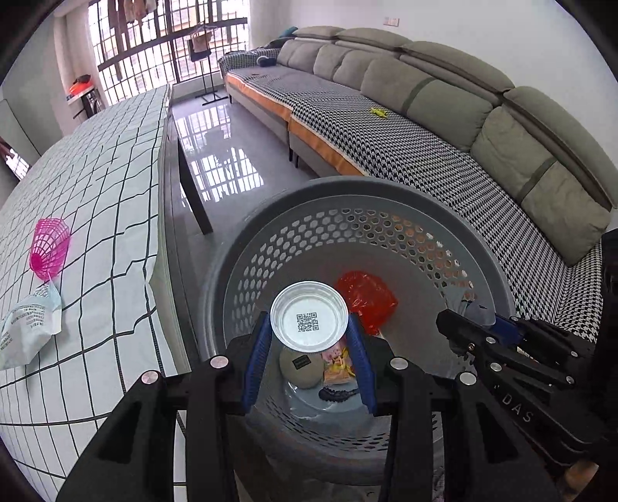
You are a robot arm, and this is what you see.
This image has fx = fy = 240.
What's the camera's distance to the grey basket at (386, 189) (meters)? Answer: 0.229m
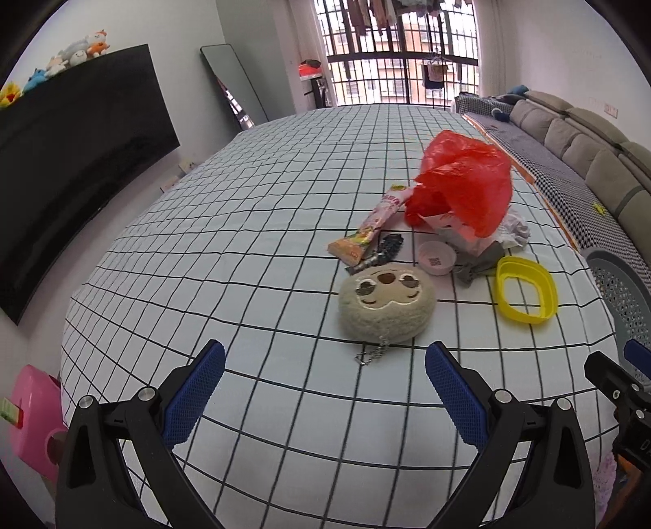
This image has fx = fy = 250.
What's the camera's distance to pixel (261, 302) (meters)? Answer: 0.238m
